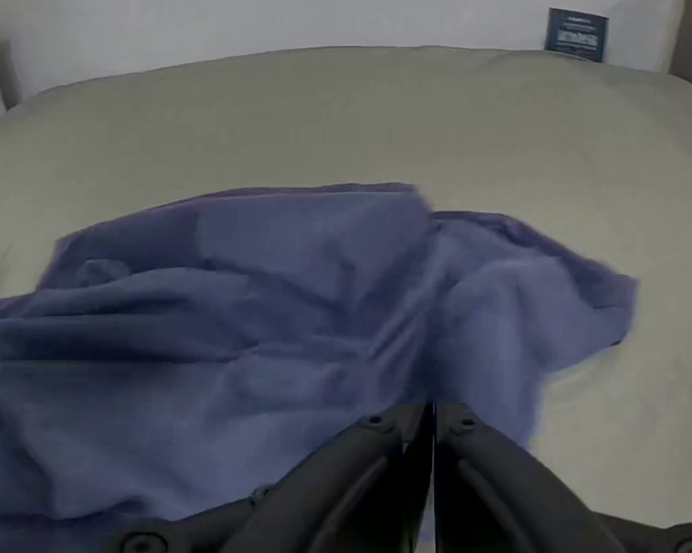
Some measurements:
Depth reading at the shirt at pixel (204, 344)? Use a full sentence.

In this image, the depth of the shirt at pixel (204, 344) is roughly 21.6 cm.

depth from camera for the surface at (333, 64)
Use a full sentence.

The camera's distance to the surface at (333, 64) comes out to 67.1 cm.

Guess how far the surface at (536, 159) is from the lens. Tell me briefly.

The depth of the surface at (536, 159) is 34.6 cm.

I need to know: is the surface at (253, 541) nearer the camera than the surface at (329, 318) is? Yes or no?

Yes.

